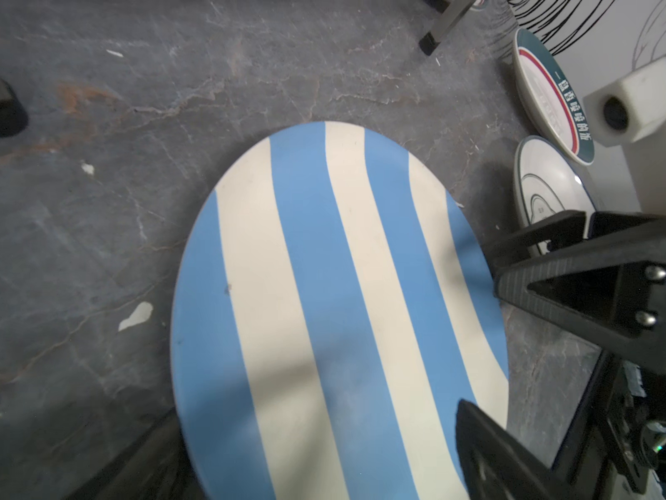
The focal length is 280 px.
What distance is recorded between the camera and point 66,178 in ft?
0.318

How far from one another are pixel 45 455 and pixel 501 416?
0.694 ft

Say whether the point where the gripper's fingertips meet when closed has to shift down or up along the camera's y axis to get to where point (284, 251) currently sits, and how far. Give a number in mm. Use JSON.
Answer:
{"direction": "up", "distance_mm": 52}

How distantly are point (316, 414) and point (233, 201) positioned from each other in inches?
3.48

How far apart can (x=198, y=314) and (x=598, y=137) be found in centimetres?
23.1

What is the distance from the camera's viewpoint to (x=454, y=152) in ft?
0.820

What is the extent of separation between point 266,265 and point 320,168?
0.059 metres

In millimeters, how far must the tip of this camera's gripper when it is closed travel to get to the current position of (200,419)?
40

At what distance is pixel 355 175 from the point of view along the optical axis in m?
0.161

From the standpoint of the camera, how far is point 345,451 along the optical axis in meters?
0.115

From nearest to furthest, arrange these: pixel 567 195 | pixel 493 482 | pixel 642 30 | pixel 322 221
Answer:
1. pixel 493 482
2. pixel 322 221
3. pixel 567 195
4. pixel 642 30

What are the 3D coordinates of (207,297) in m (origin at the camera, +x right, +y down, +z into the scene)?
(-0.045, 0.016, 0.099)

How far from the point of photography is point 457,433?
0.094 m

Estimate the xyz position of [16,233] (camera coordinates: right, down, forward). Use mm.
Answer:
(-100, -5, 86)

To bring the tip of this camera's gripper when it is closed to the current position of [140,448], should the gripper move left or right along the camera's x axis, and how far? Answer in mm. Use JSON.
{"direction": "left", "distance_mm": 46}

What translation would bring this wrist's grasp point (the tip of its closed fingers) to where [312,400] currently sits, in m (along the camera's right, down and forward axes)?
(-0.006, 0.005, 0.020)

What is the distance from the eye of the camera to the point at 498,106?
336 mm

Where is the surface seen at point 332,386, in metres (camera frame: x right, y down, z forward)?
(0.000, 0.055, 0.120)

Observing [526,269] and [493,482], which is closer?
[493,482]

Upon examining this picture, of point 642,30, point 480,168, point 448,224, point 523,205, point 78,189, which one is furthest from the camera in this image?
point 642,30

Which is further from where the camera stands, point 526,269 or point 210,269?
point 526,269

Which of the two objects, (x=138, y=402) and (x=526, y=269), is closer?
(x=138, y=402)

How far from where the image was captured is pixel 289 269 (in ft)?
0.409

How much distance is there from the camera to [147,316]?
0.323 feet

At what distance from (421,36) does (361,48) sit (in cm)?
10.3

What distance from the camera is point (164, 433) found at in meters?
0.076
